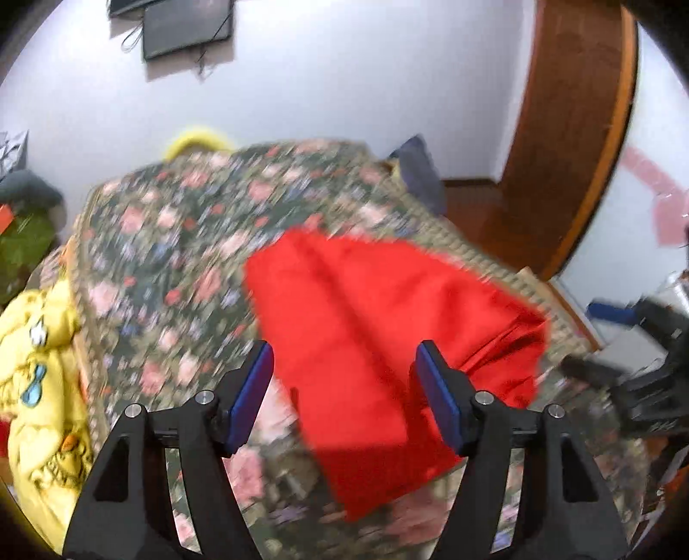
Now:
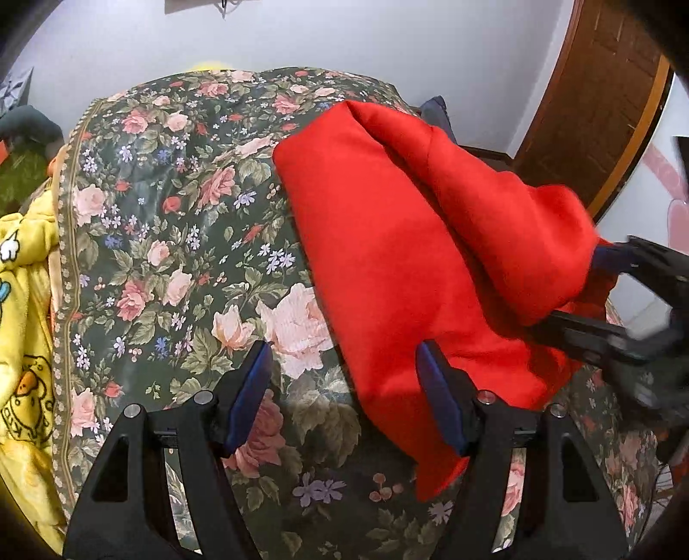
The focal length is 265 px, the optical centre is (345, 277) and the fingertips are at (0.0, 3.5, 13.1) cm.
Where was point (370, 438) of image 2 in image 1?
[323, 481]
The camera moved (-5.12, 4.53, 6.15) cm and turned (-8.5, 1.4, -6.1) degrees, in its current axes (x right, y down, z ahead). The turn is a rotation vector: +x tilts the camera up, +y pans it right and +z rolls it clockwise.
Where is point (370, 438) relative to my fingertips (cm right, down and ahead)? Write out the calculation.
Match in image 1: (323, 481)
Lens distortion: too large to triangulate
Depth ~ 12.3 cm
Right of the camera ~ 1.4 cm
Down from the camera ~ 8.7 cm
Offset = (right, down, depth) - fingertips = (1.4, 8.7, 12.3) - (0.0, 3.5, 13.1) = (1.4, 5.2, -0.8) cm
Between the fingers? no
